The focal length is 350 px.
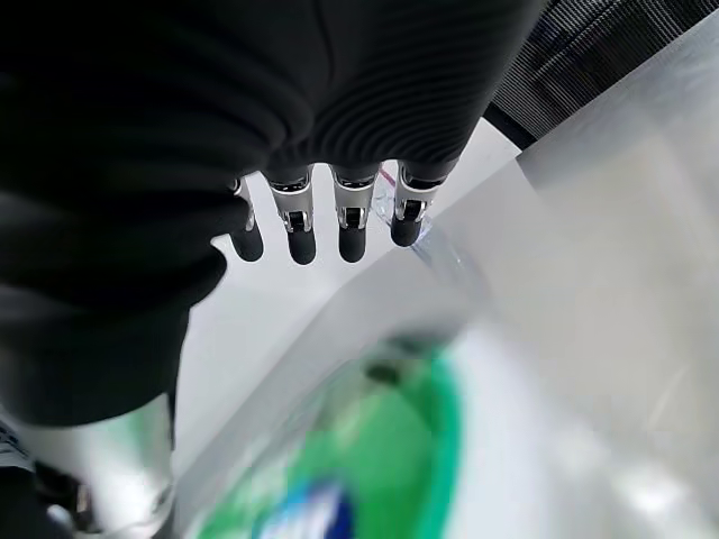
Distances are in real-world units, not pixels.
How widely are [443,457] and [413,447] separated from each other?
0.073 ft

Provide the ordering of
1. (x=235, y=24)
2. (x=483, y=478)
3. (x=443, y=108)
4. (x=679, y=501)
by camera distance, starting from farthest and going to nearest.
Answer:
1. (x=483, y=478)
2. (x=679, y=501)
3. (x=443, y=108)
4. (x=235, y=24)

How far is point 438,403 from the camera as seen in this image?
0.721ft

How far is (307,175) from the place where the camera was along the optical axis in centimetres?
11.9

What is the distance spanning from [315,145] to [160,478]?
0.259 feet

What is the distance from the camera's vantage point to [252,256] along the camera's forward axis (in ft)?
0.61

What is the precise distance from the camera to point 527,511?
14.3 cm

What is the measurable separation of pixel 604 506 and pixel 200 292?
6.26 inches

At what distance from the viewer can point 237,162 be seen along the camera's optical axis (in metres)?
0.06

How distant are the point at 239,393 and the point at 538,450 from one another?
638 millimetres

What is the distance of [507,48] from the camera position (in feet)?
0.20

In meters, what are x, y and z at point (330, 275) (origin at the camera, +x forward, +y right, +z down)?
(0.829, -0.027, -0.029)

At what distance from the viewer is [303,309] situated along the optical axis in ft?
2.59

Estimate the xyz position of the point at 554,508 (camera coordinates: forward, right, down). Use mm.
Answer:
(138, 82, 85)

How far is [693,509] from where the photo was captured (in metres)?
0.11

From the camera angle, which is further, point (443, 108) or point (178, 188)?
point (443, 108)

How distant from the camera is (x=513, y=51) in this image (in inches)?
2.54

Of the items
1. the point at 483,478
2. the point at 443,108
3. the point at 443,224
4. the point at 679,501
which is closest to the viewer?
the point at 443,108

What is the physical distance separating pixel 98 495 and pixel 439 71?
0.10 m

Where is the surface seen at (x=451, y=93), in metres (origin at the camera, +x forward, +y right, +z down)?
(0.071, 0.022, -0.039)

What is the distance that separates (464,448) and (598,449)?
2.36 inches

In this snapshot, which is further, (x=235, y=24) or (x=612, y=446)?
(x=612, y=446)

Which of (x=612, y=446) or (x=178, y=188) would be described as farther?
(x=612, y=446)
